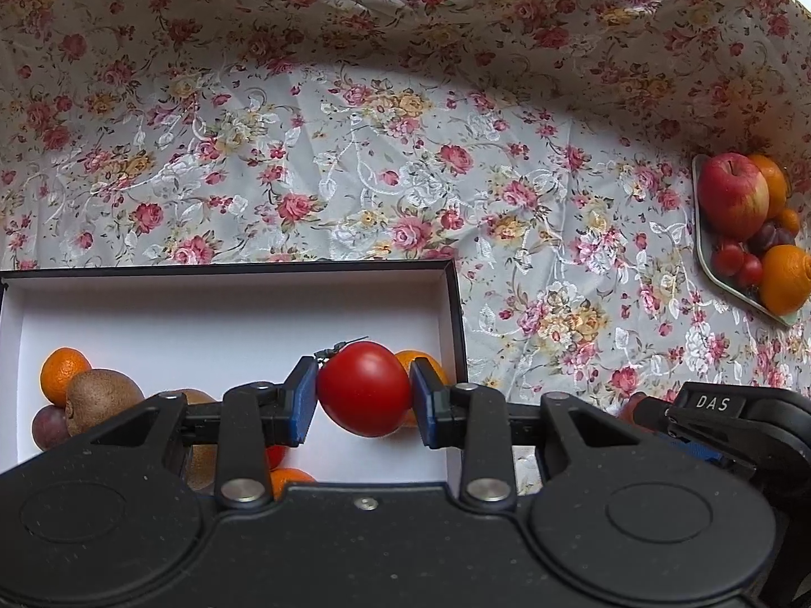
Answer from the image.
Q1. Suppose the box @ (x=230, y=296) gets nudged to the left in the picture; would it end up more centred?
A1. No.

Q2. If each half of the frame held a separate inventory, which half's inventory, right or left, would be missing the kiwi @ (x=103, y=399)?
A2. Right.

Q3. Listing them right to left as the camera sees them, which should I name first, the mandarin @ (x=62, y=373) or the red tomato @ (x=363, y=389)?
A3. The red tomato.

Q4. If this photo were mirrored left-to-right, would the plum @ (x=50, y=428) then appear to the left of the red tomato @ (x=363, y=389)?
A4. No.

